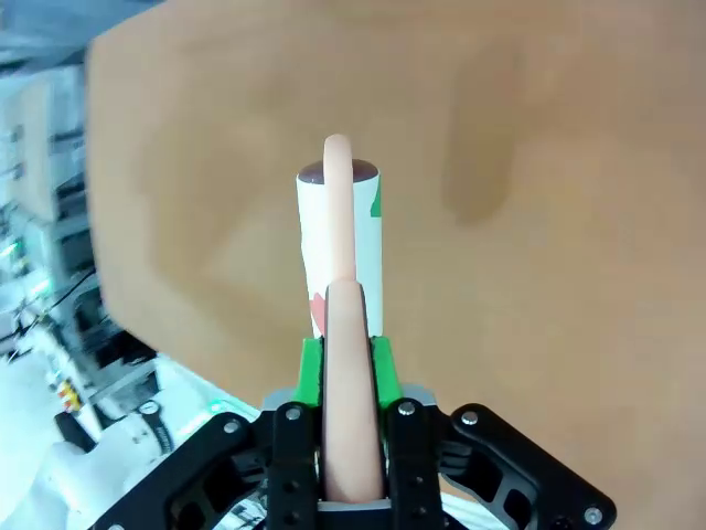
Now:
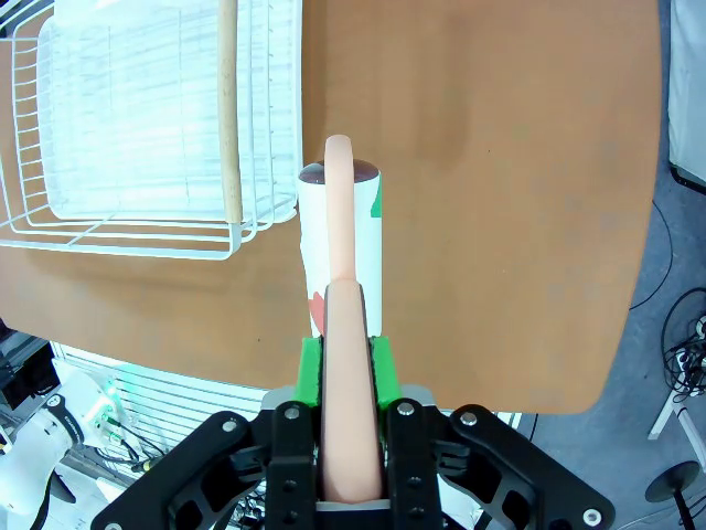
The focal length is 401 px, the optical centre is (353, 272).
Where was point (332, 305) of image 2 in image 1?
moved
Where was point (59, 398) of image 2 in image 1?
[155, 406]
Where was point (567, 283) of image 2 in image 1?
out of view
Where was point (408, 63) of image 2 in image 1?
[681, 174]
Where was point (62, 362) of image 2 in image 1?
[166, 366]
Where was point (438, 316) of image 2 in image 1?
[619, 458]
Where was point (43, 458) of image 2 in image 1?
[125, 466]
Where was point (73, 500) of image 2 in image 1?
hidden
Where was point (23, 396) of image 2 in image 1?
[113, 361]
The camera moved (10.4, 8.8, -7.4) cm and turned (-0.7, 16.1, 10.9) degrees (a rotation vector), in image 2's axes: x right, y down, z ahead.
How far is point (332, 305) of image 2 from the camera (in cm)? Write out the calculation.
In image 1: it moved, so can't triangulate
Depth by eye ≈ 16.0 cm
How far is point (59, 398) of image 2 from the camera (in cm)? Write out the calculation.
In image 1: (155, 406)
Lens distortion: too large to triangulate
Depth by eye ≈ 68.8 cm
